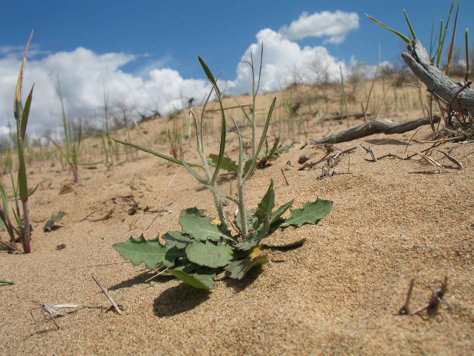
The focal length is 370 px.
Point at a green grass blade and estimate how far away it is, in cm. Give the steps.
Pixel: (19, 85)
Opposite edges: (15, 119), (32, 31)
Size in the image = √((32 - 15)² + (119 - 31)²) = 90 px
True size ≈ 7.4 cm
Distance = focal length × true size / size in the image = 370 × 7.4 / 90 = 30.4 cm
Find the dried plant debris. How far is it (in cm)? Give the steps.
Pixel: (51, 311)
Opposite edges: (30, 313), (85, 305)
Size in the image = √((85 - 30)² + (313 - 305)²) = 56 px
True size ≈ 3.1 cm
Distance = focal length × true size / size in the image = 370 × 3.1 / 56 = 20.5 cm
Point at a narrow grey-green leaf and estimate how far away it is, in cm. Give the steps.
Pixel: (155, 153)
Opposite edges: (111, 138), (200, 166)
Size in the image = √((200 - 111)² + (166 - 138)²) = 93 px
True size ≈ 5.1 cm
Distance = focal length × true size / size in the image = 370 × 5.1 / 93 = 20.3 cm
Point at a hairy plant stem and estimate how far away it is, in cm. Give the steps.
Pixel: (241, 184)
Opposite edges: (243, 236), (254, 104)
Size in the image = √((254 - 243)² + (236 - 104)²) = 132 px
True size ≈ 8.1 cm
Distance = focal length × true size / size in the image = 370 × 8.1 / 132 = 22.7 cm
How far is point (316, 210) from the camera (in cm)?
25.0
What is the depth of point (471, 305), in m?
0.17
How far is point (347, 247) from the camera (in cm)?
22.1
